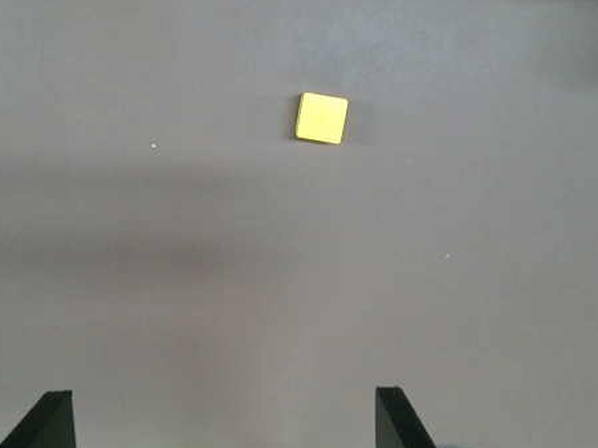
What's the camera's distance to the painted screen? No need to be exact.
I can't see the painted screen here.
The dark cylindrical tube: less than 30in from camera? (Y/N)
I can't find the dark cylindrical tube in this picture.
